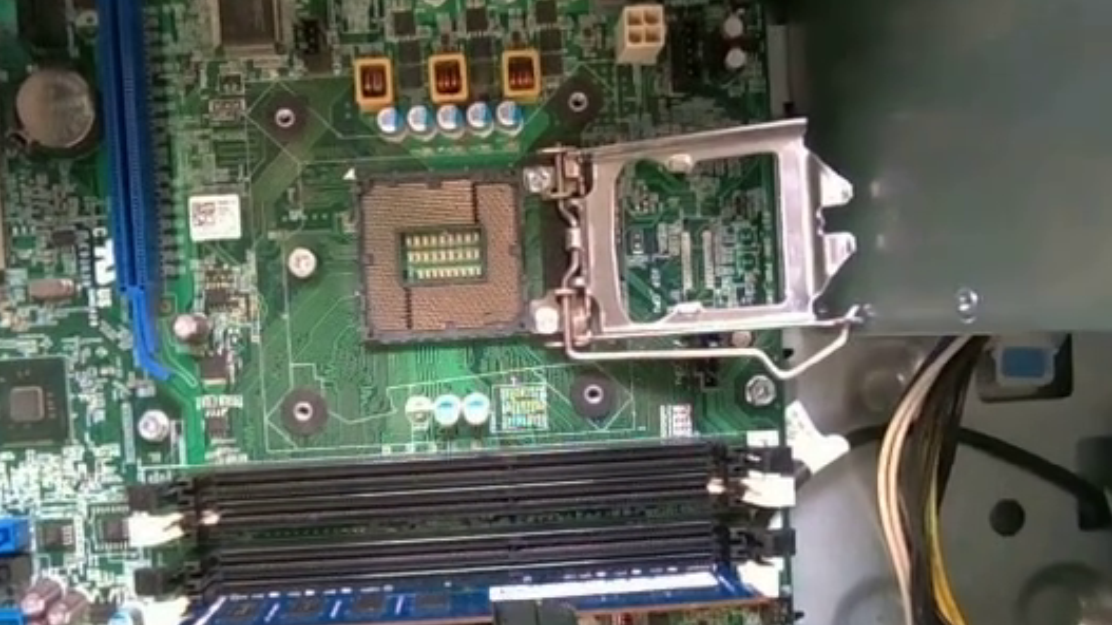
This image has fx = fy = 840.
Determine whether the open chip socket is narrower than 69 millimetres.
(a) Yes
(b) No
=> (a) Yes
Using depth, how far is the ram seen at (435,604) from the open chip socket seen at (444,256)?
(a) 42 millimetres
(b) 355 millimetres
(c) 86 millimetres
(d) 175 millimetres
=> (c) 86 millimetres
